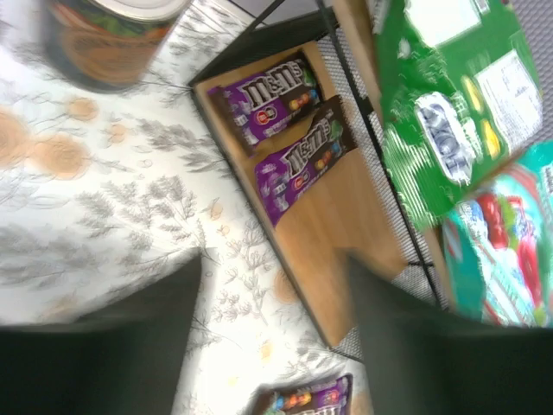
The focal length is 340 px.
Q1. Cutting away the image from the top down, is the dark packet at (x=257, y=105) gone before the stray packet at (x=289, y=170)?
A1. yes

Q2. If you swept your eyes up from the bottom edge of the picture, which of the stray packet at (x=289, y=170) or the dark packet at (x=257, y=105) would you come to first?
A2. the stray packet

